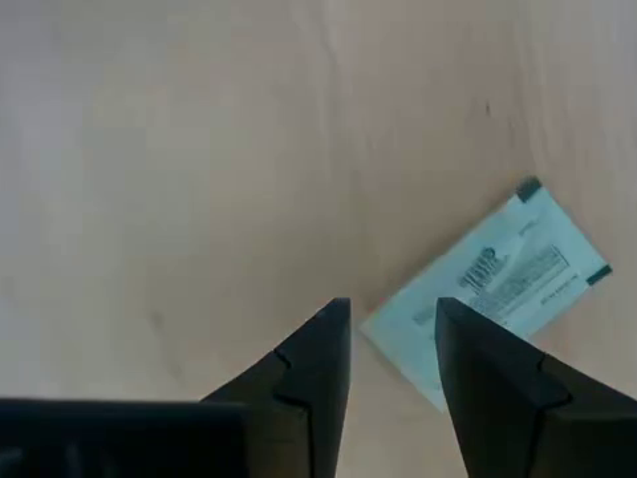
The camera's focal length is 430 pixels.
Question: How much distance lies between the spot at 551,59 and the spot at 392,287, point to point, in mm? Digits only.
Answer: 75

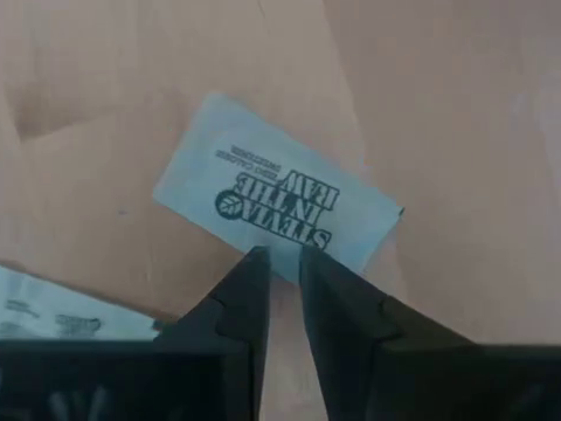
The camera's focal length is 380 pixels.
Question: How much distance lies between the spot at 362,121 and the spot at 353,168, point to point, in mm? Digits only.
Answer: 14

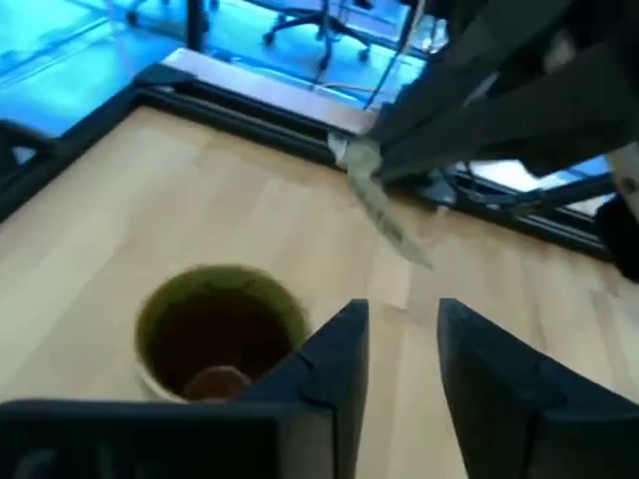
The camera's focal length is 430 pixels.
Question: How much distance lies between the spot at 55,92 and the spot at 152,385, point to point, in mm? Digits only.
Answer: 2131

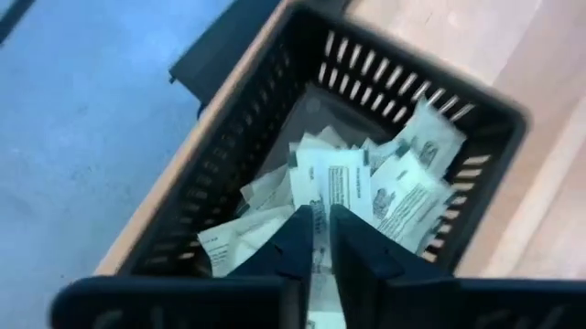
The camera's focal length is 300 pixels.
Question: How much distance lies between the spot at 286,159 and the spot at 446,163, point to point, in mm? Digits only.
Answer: 83

